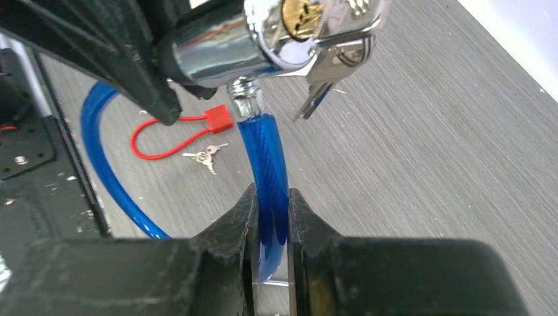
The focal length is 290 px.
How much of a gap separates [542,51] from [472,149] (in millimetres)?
237

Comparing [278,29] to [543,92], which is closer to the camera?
[278,29]

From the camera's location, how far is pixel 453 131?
445 mm

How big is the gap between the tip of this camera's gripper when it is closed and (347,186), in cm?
26.8

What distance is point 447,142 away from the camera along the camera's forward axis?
437mm

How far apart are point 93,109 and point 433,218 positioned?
1.351 feet

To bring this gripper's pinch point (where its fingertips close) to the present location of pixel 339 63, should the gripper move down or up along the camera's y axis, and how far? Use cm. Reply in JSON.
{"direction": "up", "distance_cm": 4.4}

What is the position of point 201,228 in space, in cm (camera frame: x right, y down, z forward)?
(-10.1, 8.9, 36.3)

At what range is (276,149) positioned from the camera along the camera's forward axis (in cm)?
11.0

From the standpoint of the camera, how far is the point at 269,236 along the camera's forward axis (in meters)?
0.121

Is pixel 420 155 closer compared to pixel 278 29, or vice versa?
pixel 278 29

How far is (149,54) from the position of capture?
99 mm

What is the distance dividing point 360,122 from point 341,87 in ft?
0.220

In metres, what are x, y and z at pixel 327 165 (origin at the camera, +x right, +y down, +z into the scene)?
(0.067, 0.010, 0.407)

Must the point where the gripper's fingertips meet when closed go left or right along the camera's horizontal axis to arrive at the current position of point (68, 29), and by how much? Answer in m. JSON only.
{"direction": "left", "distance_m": 0.072}

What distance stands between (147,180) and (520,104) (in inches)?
23.68

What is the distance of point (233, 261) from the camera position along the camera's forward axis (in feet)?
0.162

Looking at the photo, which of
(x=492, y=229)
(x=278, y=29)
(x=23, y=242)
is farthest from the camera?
(x=492, y=229)

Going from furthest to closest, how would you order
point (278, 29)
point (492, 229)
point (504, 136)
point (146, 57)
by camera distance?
point (504, 136), point (492, 229), point (146, 57), point (278, 29)

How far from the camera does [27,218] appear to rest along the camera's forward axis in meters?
0.344

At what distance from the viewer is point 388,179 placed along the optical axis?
0.408 m

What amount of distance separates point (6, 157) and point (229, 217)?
0.423 m

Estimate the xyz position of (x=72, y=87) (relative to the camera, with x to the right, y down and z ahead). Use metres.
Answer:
(-0.305, -0.105, 0.413)

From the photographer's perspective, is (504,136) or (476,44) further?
(476,44)

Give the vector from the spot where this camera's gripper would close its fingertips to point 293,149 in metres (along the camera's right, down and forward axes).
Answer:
(0.021, -0.030, 0.261)

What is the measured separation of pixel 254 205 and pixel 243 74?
0.050 meters

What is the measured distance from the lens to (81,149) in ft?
1.261
